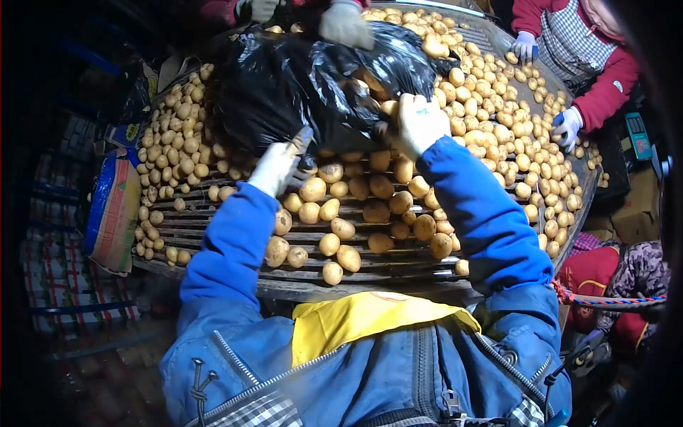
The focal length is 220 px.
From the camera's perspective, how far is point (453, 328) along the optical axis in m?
0.175

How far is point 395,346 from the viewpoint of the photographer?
0.500ft

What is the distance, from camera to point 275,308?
88.0 centimetres

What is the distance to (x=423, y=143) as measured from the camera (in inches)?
11.72

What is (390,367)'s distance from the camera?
0.433ft

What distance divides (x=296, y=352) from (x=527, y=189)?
0.638 meters

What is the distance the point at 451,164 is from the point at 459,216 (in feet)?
0.235

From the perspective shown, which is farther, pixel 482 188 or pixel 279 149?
pixel 279 149

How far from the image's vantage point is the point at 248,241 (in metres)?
0.296

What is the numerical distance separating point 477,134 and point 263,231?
52.7 cm

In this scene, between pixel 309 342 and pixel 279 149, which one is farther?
pixel 279 149

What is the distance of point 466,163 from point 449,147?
0.034m

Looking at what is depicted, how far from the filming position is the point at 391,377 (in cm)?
12.3

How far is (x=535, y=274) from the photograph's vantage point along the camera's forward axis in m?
0.187

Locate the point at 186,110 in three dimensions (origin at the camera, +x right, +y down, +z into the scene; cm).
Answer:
(-55.0, -36.1, 55.4)

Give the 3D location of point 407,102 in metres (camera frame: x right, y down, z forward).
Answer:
(0.103, -0.181, 0.313)

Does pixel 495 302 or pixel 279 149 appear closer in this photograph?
pixel 495 302

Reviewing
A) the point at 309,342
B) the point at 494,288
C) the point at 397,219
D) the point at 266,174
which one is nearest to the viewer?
the point at 309,342

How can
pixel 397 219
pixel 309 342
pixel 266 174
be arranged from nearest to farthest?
pixel 309 342 < pixel 266 174 < pixel 397 219

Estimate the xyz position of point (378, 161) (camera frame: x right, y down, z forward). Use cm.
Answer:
(7.7, -11.7, 47.4)

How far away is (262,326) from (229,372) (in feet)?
0.229

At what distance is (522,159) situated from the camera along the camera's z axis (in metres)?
0.440

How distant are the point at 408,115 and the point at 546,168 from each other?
19.97 inches
